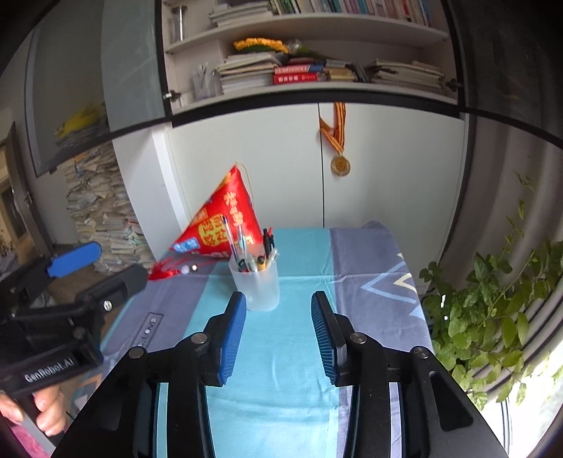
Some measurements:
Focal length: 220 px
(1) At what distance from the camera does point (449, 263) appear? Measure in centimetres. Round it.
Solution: Somewhere near 73cm.
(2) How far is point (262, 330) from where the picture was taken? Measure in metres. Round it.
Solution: Around 0.32m.
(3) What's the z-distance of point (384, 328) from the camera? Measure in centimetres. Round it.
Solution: It's about 29cm away.
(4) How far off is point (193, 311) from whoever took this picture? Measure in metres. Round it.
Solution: The depth is 0.36m.
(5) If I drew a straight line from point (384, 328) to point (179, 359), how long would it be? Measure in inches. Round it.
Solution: approx 12in
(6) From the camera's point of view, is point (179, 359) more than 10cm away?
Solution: no
